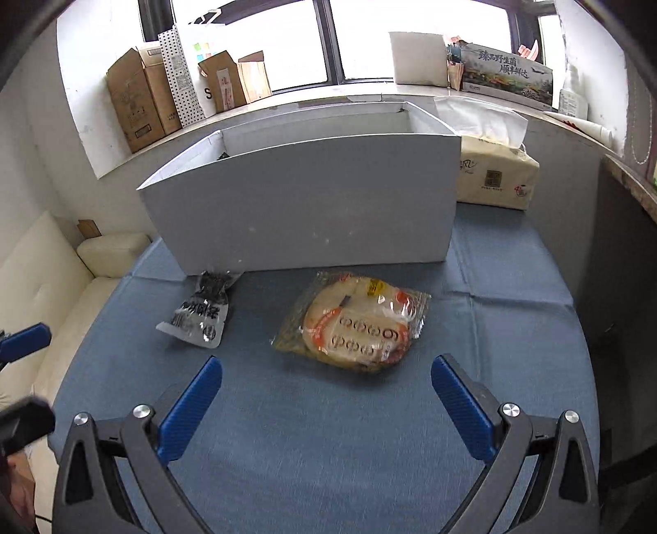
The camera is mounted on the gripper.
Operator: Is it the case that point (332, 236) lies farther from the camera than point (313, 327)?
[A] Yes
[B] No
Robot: A
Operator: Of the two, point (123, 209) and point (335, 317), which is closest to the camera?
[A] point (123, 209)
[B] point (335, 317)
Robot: B
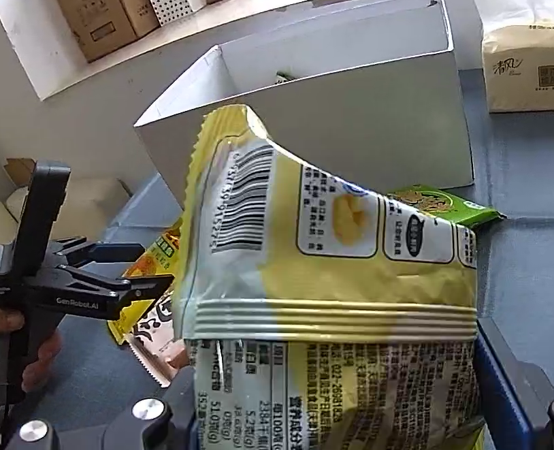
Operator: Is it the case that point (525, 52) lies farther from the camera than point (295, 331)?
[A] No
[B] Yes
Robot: B
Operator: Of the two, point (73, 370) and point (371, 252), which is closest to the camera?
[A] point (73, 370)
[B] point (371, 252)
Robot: B
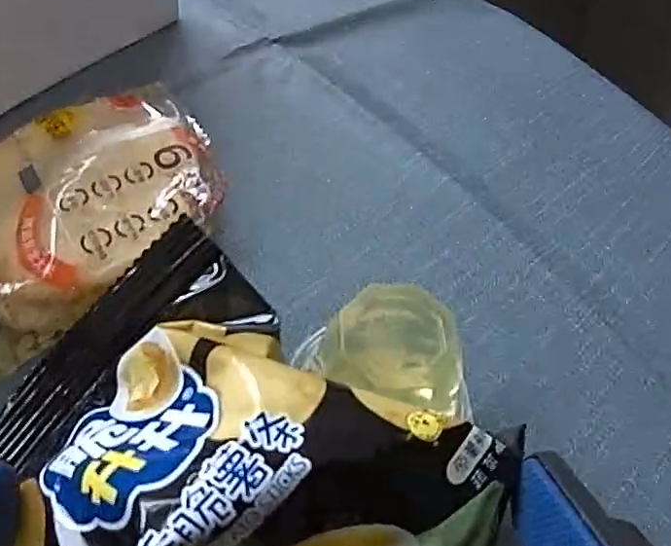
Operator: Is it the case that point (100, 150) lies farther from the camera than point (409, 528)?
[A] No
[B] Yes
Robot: B
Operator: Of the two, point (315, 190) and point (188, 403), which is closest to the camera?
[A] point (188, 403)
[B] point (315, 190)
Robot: A
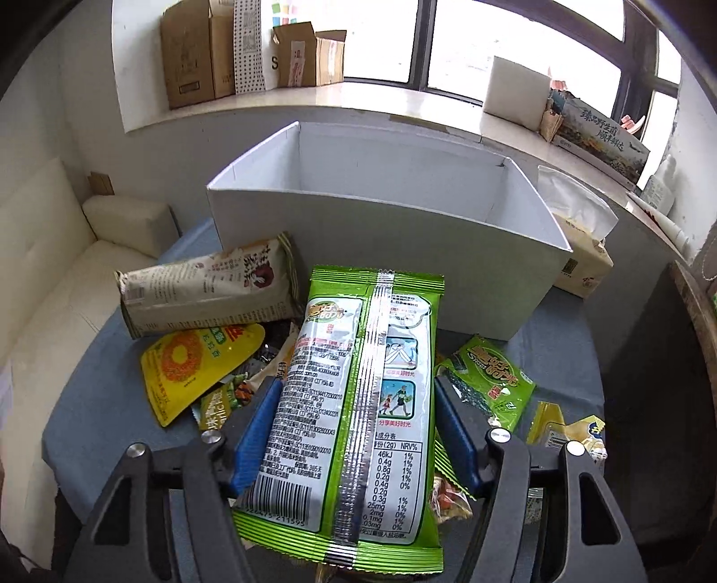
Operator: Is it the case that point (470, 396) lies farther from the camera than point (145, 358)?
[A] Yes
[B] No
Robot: B
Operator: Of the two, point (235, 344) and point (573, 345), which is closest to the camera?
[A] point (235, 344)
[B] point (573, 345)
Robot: A
